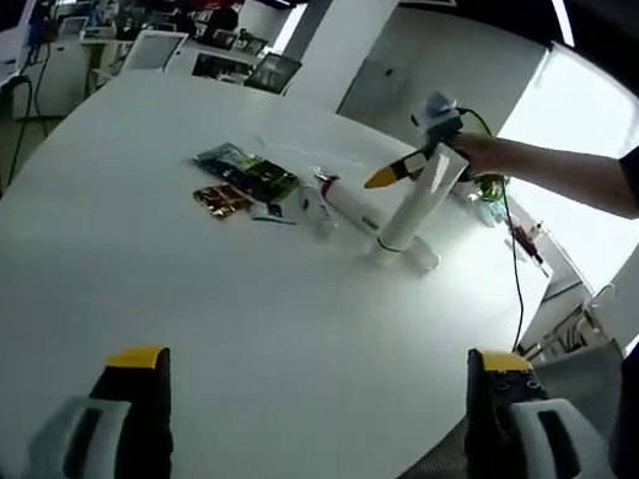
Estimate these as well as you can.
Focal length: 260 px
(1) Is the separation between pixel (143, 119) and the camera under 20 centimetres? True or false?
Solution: false
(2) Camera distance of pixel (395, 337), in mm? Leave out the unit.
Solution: 272
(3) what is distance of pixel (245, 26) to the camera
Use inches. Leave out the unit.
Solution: 163.8
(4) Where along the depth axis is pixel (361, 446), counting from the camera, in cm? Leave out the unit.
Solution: 16.2
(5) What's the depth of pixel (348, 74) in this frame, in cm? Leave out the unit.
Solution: 260.8
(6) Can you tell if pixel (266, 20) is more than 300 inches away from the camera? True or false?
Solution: false
